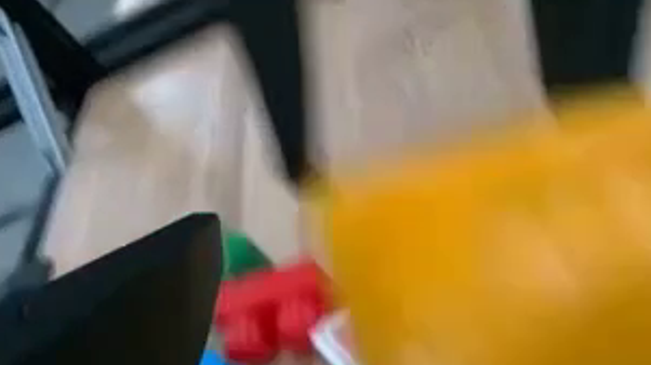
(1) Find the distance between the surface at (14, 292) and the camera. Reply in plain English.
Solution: Estimated at 52.5 cm.
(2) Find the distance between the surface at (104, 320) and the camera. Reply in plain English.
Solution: Estimated at 7.8 cm.
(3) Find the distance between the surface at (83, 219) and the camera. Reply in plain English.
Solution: Estimated at 56.2 cm.
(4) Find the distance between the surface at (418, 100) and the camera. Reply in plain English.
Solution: Estimated at 44.8 cm.
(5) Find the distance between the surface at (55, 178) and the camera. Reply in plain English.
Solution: Estimated at 62.3 cm.
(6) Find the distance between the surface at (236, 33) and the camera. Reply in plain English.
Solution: Estimated at 7.6 cm.
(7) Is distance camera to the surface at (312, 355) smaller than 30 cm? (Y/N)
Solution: N
